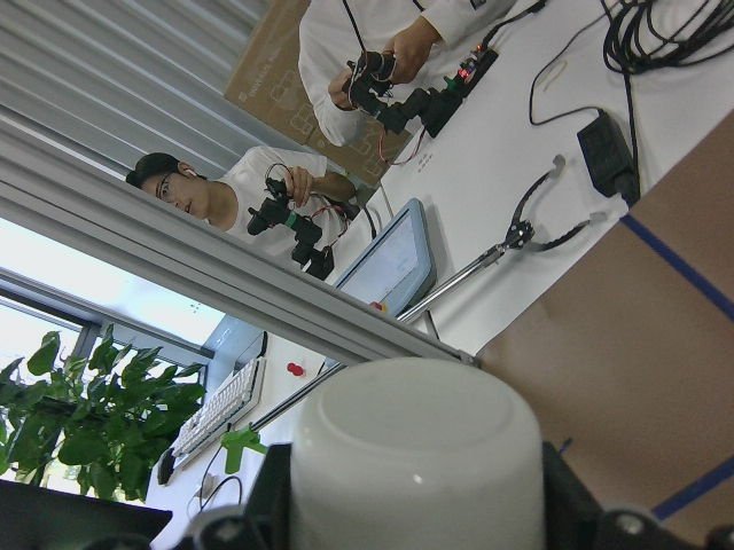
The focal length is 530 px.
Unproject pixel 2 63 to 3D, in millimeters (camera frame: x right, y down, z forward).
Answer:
(-2040, -1178, 2942)

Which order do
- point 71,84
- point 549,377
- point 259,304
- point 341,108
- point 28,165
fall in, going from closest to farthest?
point 28,165 < point 259,304 < point 549,377 < point 341,108 < point 71,84

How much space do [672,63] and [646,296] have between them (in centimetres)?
35.8

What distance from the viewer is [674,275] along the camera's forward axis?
1.487ft

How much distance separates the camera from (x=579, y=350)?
0.500 m

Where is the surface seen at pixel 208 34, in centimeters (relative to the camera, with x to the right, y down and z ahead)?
(-90.5, -135.0, 299.0)

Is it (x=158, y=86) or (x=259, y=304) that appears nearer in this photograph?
(x=259, y=304)

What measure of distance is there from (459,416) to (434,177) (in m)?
0.943

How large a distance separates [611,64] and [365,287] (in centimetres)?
53.3

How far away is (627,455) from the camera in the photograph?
421 mm

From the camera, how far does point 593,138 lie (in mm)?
674

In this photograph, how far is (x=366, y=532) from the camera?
104 millimetres

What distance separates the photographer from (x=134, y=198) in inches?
16.48

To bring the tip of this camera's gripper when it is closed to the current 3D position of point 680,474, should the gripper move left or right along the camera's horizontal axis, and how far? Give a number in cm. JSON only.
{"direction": "right", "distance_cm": 21.3}

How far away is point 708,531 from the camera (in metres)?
0.354

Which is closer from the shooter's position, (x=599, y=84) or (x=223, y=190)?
(x=599, y=84)

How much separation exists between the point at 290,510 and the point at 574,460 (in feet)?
1.297

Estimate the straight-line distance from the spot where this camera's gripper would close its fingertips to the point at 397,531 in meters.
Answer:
0.059

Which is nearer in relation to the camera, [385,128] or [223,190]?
[385,128]

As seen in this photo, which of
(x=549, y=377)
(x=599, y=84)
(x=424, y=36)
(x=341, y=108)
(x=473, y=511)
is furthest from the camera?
(x=341, y=108)

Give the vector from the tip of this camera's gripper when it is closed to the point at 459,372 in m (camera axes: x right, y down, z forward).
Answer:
(0.011, -0.032, -0.022)

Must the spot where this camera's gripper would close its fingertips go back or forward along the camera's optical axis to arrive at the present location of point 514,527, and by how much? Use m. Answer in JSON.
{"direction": "back", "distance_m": 0.050}

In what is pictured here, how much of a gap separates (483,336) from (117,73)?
307.8 centimetres

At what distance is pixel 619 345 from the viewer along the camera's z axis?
1.534 ft

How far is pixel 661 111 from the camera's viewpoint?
64.0 cm

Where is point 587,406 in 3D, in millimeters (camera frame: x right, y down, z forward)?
(192, 115, 468)

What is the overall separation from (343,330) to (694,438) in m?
0.299
